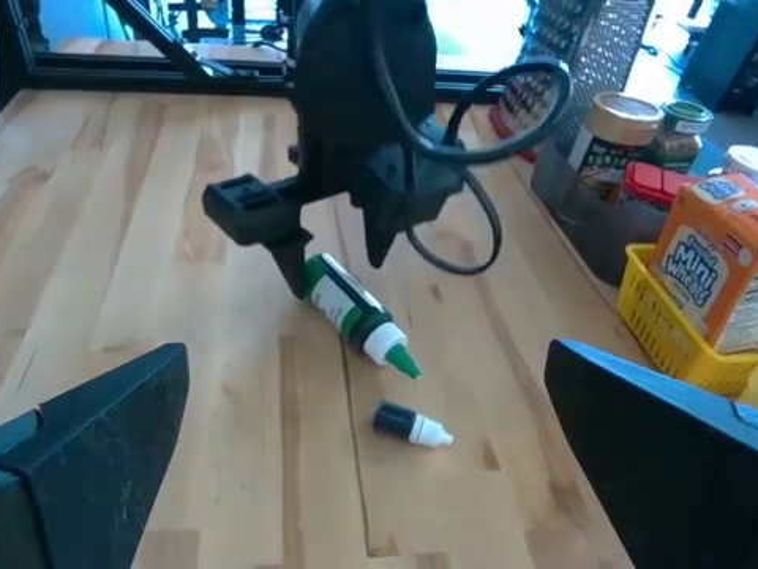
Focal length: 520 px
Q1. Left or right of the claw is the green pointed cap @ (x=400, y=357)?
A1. right

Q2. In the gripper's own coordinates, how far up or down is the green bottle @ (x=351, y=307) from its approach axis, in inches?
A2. down: 3.3

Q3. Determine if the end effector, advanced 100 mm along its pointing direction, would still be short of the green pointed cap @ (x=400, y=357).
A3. yes

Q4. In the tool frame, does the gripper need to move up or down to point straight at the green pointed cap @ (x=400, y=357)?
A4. down

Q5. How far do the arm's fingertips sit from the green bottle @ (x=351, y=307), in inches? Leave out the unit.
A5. 9.6

